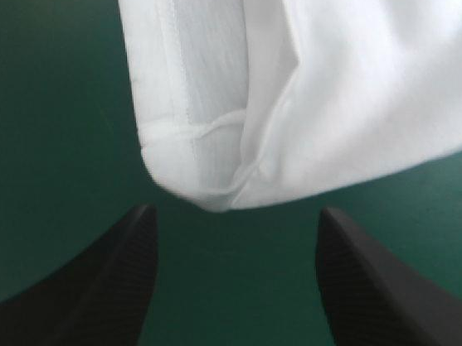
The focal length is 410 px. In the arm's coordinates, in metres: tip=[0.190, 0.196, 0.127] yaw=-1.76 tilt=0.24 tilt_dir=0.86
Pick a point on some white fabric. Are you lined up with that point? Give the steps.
White fabric: pixel (296, 73)
Spot straight below the gripper: (258, 182)
Error right in the image ≈ 0.014 m
Error up in the image ≈ 0.046 m
Image right, in the arm's axes = (cos(yaw), sin(yaw)) = (cos(-1.76), sin(-1.76)) = (-0.188, -0.982)
Image up, in the arm's axes = (-sin(yaw), cos(yaw)) = (0.982, -0.188)
Move = error right × image right + error up × image up = 0.014 × (-0.188, -0.982) + 0.046 × (0.982, -0.188) = (0.043, -0.022) m
New position = tip + move = (0.190, 0.196) + (0.043, -0.022) = (0.233, 0.174) m
Length of the move = √(0.043² + (-0.022)²) = 0.048 m
Lined up (within 0.02 m)? 0.048 ≥ 0.02, so no
